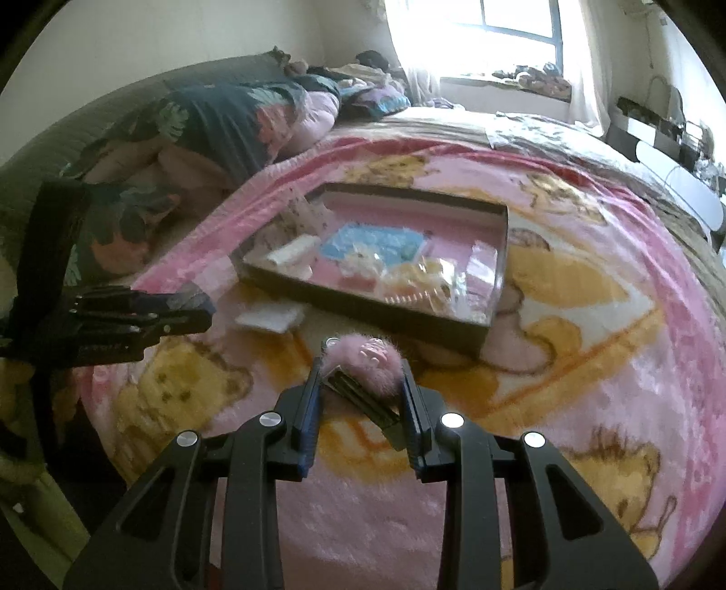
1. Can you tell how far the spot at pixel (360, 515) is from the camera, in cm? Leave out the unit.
13.6
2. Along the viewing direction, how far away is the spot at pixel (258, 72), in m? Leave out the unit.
1.360
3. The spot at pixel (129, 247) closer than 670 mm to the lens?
yes
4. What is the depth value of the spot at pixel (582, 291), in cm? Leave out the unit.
25.0
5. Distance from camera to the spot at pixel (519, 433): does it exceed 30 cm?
no
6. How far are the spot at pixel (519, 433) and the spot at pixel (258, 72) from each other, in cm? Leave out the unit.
221.1
